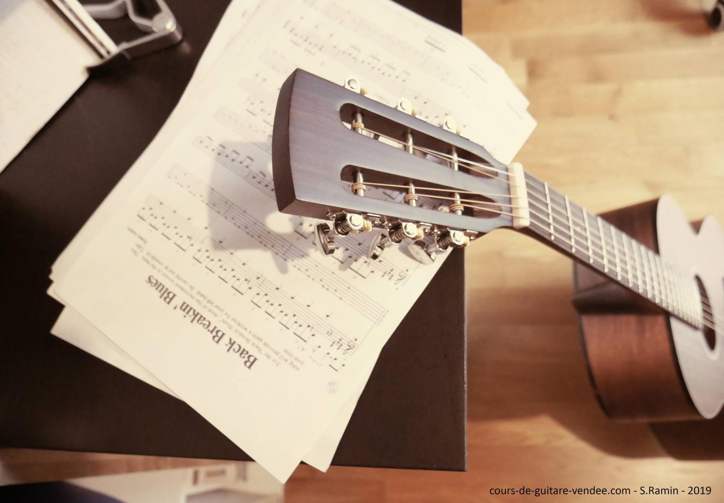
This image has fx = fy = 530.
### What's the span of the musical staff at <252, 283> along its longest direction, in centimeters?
17.8

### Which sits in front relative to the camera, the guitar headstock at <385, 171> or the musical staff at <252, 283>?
guitar headstock

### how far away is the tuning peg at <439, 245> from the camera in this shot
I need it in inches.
13.4

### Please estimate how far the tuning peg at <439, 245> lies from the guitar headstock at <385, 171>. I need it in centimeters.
6.3

